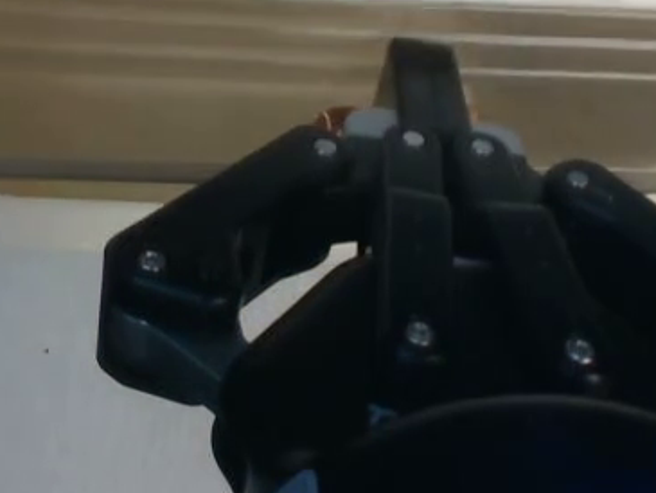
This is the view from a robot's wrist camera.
direct distance the surface at x=42, y=276–the surface at x=2, y=490: 133 mm.
viewer distance to the surface at x=83, y=295: 559 mm.
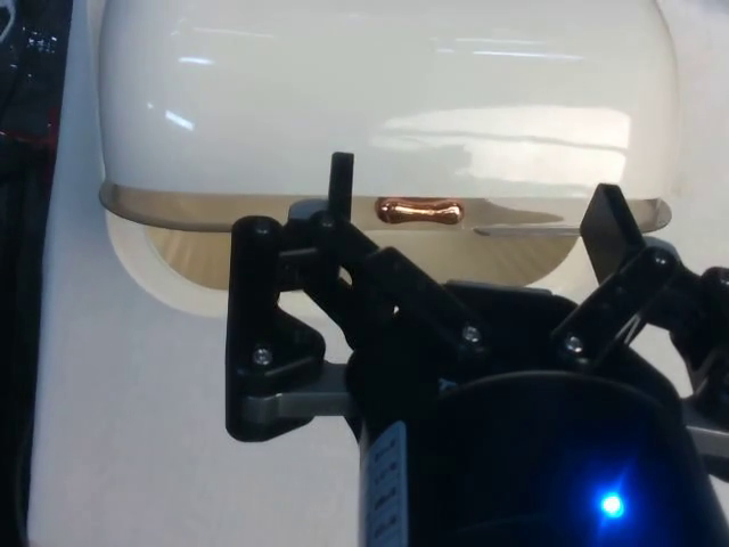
direct distance the surface at x=76, y=223–the surface at x=155, y=253: 171 mm.
viewer distance to the surface at x=203, y=385: 664 mm.
